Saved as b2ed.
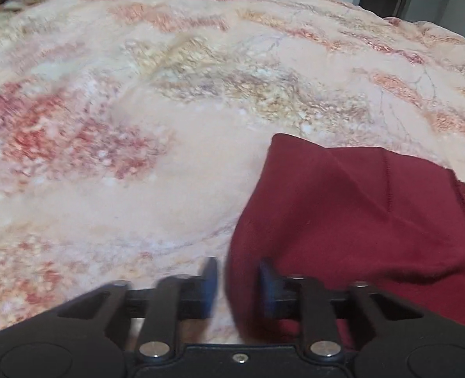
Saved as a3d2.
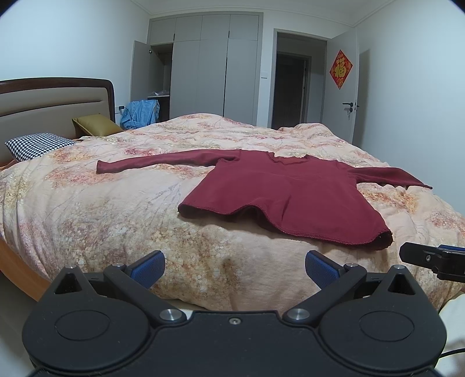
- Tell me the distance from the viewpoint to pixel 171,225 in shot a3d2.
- 32.8 centimetres.
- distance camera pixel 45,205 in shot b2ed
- 17.4 centimetres.
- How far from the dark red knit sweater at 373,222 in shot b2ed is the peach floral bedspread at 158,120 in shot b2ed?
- 19.9 centimetres.
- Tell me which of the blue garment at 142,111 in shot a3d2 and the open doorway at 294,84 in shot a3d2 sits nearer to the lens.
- The blue garment.
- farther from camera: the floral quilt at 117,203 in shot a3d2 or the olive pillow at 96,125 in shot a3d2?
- The olive pillow.
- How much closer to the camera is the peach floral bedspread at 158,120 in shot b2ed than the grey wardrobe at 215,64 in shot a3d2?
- 245.7 centimetres.
